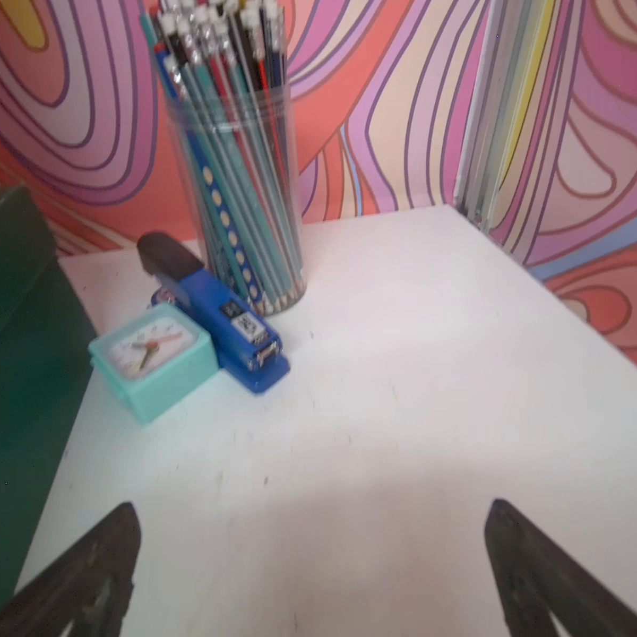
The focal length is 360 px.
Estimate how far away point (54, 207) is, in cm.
39.5
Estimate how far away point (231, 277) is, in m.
0.271
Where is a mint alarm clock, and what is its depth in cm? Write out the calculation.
Pixel: (153, 359)
Edge pixels: (130, 322), (184, 395)
Apparent size = √((184 − 130)² + (395 − 322)²) = 91 px
True size ≈ 6.2 cm
Depth = focal length × true size ÷ apparent size = 360 × 6.2 ÷ 91 = 24.5 cm
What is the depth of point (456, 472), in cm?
19.0
